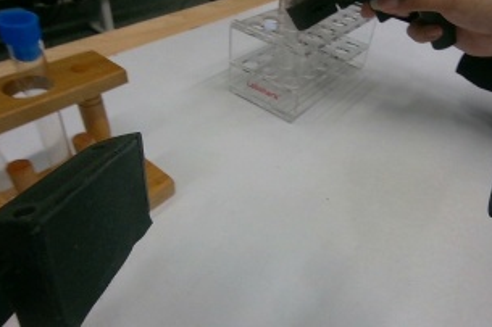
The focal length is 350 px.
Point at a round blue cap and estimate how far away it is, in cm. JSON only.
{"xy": [15, 21], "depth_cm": 16.0}
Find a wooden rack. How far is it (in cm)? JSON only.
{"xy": [83, 74], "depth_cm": 19.6}
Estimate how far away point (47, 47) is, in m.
1.59
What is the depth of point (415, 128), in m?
0.35
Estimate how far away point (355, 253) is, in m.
0.23
